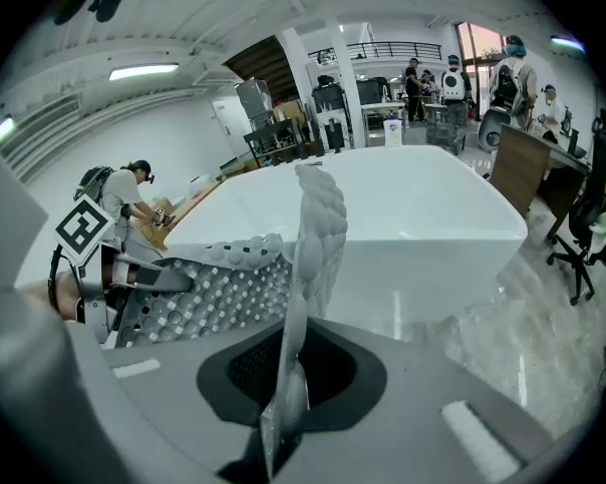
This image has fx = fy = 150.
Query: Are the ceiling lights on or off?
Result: on
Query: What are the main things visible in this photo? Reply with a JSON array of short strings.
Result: ["bumpy grey sheet", "large glossy white tub-like object", "gripper with a black-and-white square marker", "people", "backpacks", "desk", "office chair", "ceiling lights", "pillar", "upper-level railing"]
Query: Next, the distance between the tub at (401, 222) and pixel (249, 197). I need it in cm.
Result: approximately 104.8cm
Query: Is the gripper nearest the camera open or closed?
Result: closed on a bumpy sheet
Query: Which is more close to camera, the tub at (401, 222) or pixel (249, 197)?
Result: the tub at (401, 222)
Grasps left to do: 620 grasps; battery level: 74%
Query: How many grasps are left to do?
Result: 620 grasps
